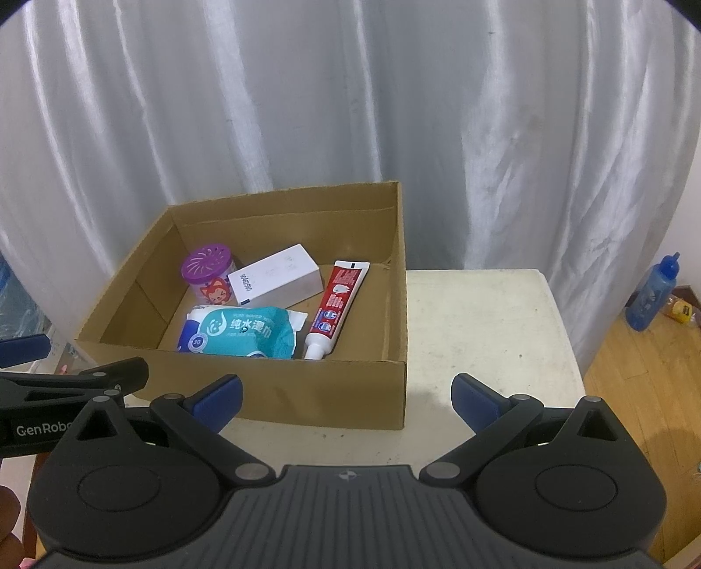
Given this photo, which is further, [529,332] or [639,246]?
[639,246]

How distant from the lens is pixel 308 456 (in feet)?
0.943

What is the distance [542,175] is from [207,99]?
0.529 m

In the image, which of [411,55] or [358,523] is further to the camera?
[411,55]

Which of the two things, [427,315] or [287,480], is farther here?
[427,315]

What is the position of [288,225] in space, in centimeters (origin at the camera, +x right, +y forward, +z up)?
(-8.6, 41.3, 8.8)

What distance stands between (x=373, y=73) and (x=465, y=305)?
1.062 ft

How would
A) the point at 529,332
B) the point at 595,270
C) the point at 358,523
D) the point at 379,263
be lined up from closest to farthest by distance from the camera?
the point at 358,523 < the point at 529,332 < the point at 379,263 < the point at 595,270

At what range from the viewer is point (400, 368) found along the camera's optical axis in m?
0.213

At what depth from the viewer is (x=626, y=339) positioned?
2.816 feet

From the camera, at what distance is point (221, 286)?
14.54 inches

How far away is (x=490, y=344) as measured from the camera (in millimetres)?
333

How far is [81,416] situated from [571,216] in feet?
2.468

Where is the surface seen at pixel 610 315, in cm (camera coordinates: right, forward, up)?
(66.7, 68.3, -5.4)

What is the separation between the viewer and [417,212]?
1.683ft

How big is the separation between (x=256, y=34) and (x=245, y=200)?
229mm

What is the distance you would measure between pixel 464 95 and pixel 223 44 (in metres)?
0.331

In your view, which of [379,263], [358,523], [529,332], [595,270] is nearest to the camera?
[358,523]

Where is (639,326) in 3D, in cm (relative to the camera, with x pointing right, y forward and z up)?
(97.9, 83.2, -10.9)

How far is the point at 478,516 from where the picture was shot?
1.69 inches

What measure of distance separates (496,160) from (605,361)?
83.4cm

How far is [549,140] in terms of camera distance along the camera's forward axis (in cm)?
42.2

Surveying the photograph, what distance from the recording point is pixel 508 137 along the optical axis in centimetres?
39.8
